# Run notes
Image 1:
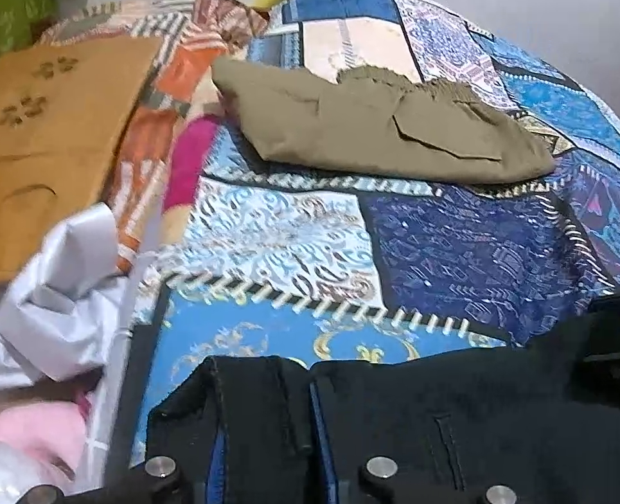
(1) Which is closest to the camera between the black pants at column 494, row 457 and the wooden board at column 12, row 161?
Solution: black pants
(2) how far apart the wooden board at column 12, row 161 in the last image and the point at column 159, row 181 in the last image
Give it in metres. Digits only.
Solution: 0.173
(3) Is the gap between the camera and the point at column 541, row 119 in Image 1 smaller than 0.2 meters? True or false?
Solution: False.
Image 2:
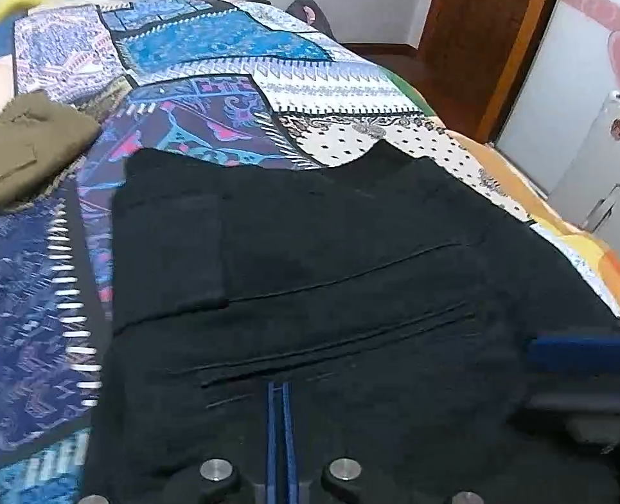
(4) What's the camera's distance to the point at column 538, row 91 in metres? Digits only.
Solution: 1.173
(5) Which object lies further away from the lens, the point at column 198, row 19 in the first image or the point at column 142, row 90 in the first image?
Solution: point at column 198, row 19 in the first image
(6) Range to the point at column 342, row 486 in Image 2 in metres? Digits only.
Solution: 0.072
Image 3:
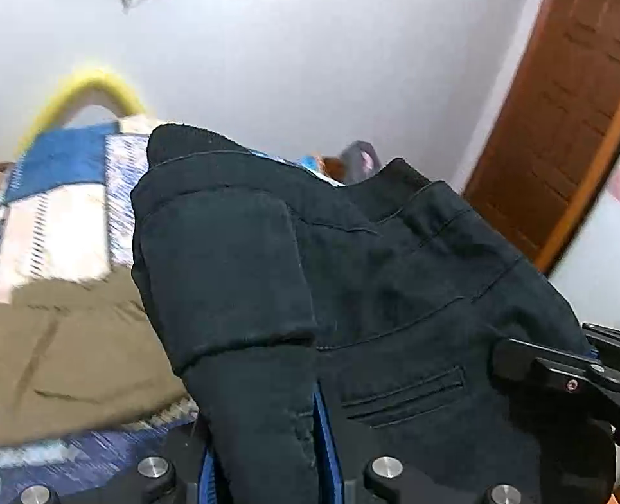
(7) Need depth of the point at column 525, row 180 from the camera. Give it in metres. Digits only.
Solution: 2.001
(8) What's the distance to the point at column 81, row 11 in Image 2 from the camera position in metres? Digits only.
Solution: 0.552
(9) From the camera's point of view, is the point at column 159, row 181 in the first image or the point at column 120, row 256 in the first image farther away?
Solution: point at column 159, row 181 in the first image
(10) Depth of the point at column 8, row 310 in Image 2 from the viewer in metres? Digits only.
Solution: 0.205
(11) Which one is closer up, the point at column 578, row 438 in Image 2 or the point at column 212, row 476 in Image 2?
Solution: point at column 212, row 476 in Image 2
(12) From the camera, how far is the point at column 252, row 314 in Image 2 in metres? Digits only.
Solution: 0.126
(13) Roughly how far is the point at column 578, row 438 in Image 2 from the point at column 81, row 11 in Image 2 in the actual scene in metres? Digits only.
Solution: 0.856
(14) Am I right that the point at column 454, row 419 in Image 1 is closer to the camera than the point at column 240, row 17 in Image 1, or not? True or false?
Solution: True.
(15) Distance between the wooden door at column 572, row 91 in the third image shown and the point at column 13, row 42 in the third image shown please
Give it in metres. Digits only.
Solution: 2.527
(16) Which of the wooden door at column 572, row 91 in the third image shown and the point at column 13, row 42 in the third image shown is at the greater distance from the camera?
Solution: wooden door at column 572, row 91 in the third image shown
